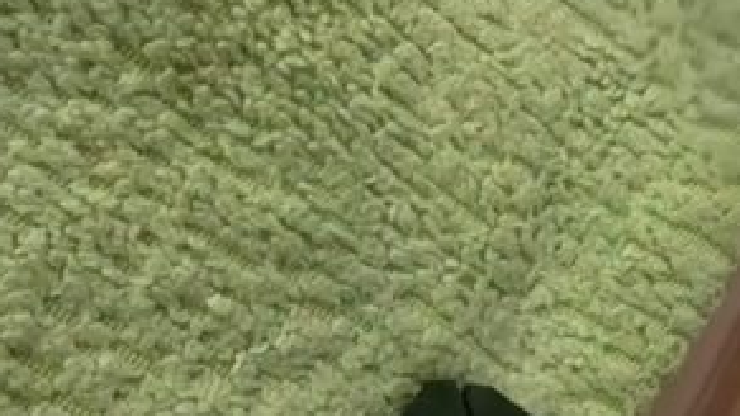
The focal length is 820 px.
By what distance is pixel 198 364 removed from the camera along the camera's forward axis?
96 mm

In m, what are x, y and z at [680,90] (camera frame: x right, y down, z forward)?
(0.048, -0.018, 0.128)

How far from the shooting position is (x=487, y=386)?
10.1 centimetres

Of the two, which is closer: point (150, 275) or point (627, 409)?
point (150, 275)

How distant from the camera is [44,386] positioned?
0.294ft

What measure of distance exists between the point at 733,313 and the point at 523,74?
52 mm

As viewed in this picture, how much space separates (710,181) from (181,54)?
83 mm

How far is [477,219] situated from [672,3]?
4.9 cm

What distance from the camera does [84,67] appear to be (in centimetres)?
9.8

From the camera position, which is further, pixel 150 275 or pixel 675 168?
pixel 675 168

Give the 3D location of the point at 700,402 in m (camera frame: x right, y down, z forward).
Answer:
(0.052, 0.030, 0.125)

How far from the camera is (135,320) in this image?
9.4cm

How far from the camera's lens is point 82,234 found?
94 mm

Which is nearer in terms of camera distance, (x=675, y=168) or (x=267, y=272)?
(x=267, y=272)

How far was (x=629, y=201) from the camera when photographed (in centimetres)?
12.3

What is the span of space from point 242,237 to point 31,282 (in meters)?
0.02

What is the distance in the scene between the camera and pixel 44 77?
9.7cm

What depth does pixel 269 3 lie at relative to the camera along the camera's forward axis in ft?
0.35

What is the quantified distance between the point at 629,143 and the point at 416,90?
0.116ft

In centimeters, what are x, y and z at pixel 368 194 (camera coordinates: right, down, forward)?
(0.0, -0.2, 10.9)
